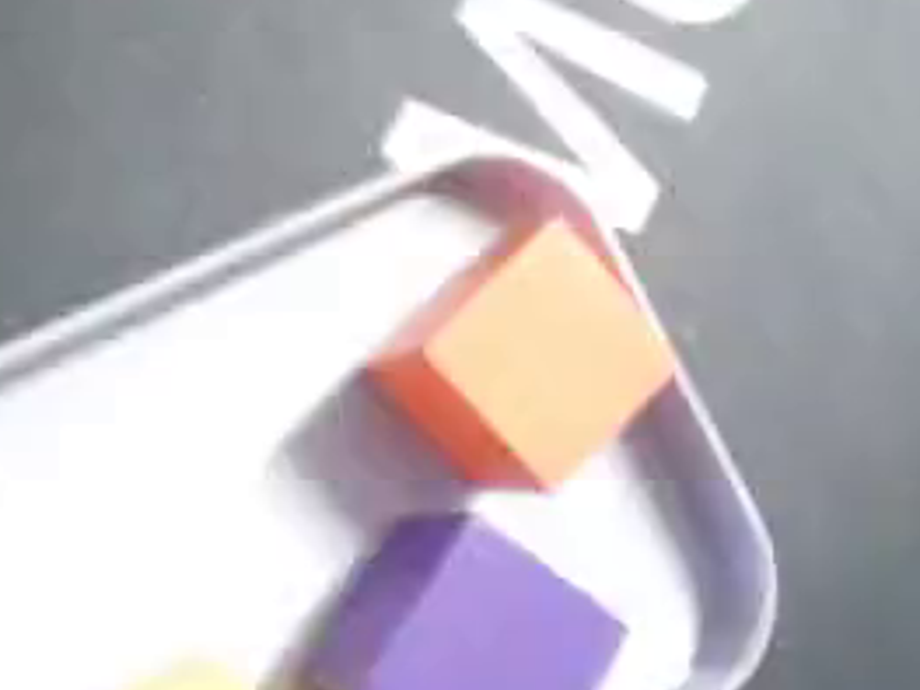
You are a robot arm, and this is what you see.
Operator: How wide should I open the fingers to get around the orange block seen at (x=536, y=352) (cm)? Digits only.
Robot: 3.0
